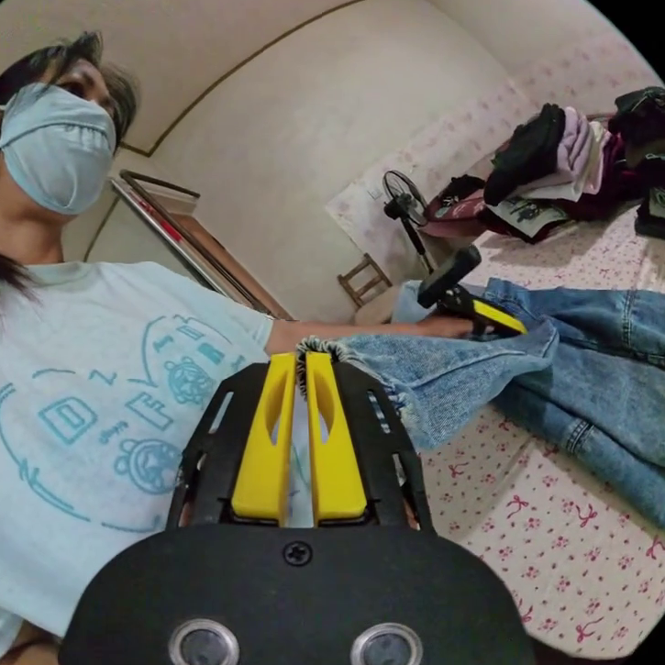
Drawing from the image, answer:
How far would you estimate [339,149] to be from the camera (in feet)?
6.605

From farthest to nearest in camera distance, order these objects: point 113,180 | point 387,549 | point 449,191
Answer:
point 449,191 > point 113,180 > point 387,549

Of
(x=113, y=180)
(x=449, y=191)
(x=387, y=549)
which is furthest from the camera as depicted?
(x=449, y=191)

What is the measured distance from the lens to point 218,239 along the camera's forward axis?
7.315ft

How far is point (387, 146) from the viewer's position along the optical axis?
200.8 cm

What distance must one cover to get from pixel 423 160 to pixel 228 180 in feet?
5.880

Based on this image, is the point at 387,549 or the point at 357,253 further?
the point at 357,253

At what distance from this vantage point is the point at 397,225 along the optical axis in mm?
2231

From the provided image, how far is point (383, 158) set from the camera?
2045 mm

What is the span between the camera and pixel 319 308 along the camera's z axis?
2490 mm

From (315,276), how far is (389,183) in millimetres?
1046

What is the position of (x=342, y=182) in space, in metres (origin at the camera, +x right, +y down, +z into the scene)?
(0.121, -1.331, 2.116)

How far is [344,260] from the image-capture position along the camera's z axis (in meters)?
2.335

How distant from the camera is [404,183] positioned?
1.811 meters

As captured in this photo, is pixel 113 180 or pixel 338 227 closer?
pixel 113 180

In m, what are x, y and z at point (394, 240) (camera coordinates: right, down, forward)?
(0.579, -0.836, 2.275)

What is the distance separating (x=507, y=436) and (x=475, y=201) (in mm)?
1823

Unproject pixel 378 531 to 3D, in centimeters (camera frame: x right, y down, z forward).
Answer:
(1.2, 4.3, 4.6)

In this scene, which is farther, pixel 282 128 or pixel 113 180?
pixel 282 128

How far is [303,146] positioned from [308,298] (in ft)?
4.687

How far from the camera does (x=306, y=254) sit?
2318mm

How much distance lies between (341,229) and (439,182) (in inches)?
41.19

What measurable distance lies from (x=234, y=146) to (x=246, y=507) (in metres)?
2.760
